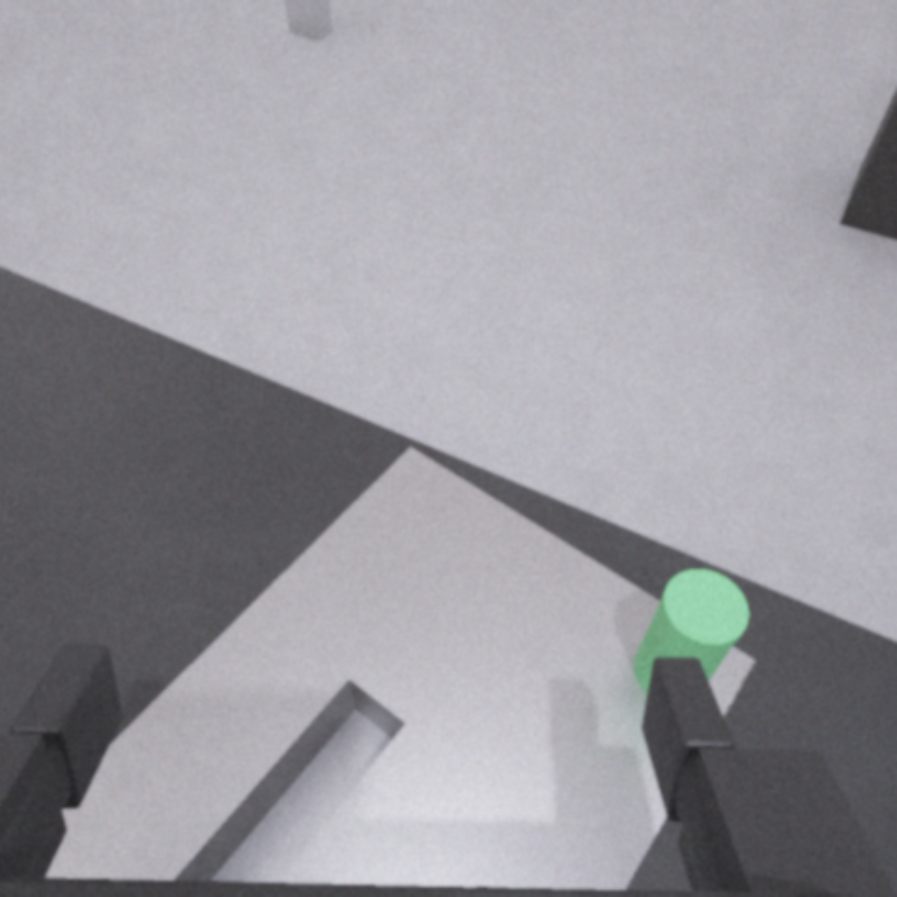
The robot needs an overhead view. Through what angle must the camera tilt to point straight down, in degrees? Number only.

38

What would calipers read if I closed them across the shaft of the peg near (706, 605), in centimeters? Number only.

2.1

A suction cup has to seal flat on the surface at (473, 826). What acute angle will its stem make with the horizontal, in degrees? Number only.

90

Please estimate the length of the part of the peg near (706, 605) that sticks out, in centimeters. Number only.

4.2

